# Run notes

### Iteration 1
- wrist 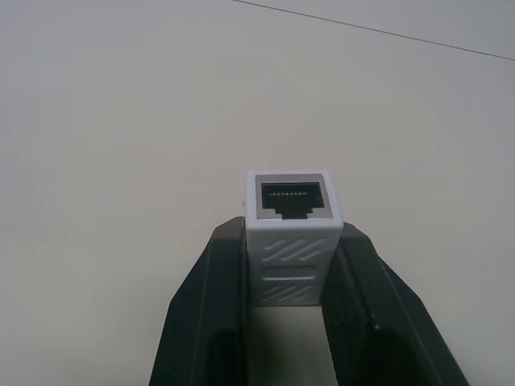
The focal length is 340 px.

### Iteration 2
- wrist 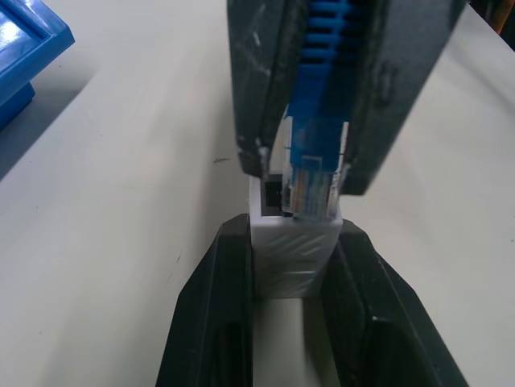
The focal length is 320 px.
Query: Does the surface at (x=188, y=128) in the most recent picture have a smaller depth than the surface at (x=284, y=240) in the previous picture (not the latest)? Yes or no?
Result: no
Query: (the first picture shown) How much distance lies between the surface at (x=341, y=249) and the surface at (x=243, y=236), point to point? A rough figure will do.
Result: 2 centimeters
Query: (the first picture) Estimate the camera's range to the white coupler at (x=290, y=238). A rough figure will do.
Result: 7 centimeters
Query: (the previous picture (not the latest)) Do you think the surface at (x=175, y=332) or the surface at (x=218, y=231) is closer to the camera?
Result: the surface at (x=175, y=332)
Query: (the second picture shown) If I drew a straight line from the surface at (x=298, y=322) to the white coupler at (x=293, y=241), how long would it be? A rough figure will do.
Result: 3 centimeters
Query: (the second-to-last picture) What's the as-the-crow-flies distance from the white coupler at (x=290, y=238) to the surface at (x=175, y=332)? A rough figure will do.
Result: 3 centimeters
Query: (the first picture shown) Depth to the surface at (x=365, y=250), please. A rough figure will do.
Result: 7 centimeters
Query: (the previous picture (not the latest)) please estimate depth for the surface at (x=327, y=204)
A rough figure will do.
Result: 7 centimeters
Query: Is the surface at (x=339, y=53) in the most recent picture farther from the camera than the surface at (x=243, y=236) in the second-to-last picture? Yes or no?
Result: no
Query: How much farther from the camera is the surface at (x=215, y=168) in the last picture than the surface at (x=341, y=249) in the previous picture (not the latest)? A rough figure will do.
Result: 6 centimeters
